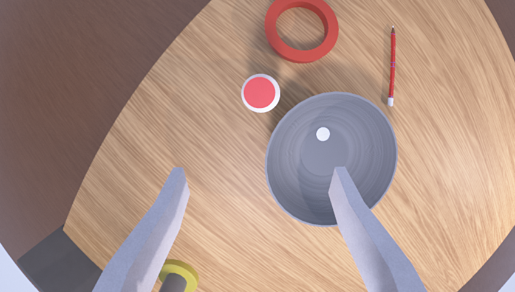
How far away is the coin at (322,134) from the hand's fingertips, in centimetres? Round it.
24 cm.

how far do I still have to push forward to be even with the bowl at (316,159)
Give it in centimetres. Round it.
19 cm.

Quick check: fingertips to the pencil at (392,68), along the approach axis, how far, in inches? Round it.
9 in.

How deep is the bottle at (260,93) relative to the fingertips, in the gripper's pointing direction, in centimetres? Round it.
11 cm.

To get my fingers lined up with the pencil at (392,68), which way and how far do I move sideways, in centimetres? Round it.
Right 21 cm.

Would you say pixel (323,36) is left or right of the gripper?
Right.

